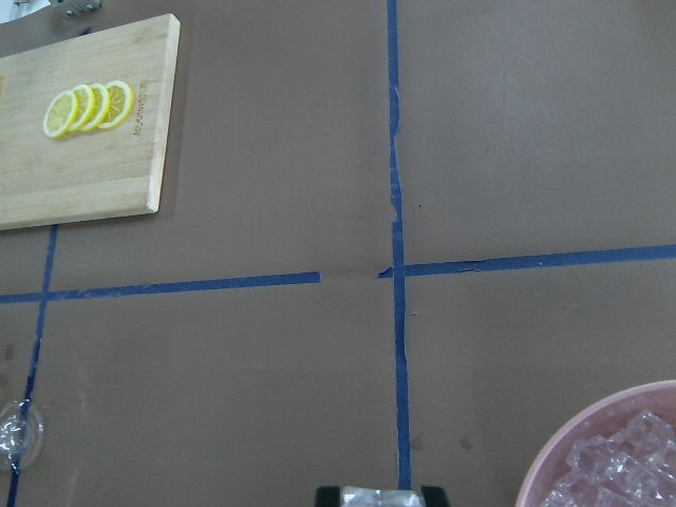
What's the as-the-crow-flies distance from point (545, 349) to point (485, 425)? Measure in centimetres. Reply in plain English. As the crow flies, point (545, 349) to point (485, 425) is 7.4 centimetres.
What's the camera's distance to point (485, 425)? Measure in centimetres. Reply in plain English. In this image, the depth of point (485, 425) is roughly 37.0 centimetres.
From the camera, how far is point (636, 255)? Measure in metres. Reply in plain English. Point (636, 255) has a depth from the camera of 0.368 metres.
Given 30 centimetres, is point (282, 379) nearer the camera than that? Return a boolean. false
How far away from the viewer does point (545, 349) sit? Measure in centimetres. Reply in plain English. Looking through the camera, point (545, 349) is about 37.1 centimetres away.
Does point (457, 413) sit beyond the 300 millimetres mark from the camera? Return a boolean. true
